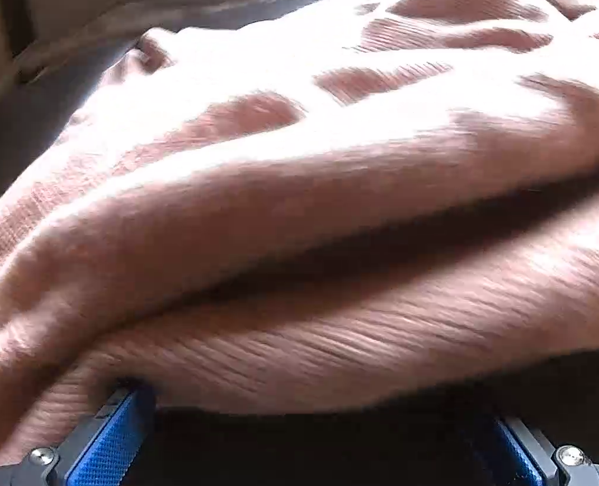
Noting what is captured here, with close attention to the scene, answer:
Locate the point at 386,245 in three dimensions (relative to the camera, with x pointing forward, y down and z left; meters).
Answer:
(0.096, 0.001, -0.023)

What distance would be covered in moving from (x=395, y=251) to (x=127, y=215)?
7.3 centimetres

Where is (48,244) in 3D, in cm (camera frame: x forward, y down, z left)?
(9.6, -0.1, 8.0)

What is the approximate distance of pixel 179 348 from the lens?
9.5 centimetres

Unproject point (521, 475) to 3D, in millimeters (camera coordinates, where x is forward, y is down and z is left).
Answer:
(63, 55, -54)

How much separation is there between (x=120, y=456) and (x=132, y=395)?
20mm

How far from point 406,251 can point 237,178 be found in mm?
48

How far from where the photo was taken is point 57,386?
0.099 meters

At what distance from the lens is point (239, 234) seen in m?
0.091

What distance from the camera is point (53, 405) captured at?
0.097 metres

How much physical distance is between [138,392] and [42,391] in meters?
0.045

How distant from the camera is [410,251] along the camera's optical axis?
9.5 cm

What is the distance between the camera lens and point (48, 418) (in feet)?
0.313

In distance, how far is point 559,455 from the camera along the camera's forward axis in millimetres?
60

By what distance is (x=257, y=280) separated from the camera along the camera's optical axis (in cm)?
10.1

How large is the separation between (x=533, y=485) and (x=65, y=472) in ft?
0.349

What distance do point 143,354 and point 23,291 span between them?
0.056 meters

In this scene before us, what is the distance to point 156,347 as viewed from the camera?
0.096 meters
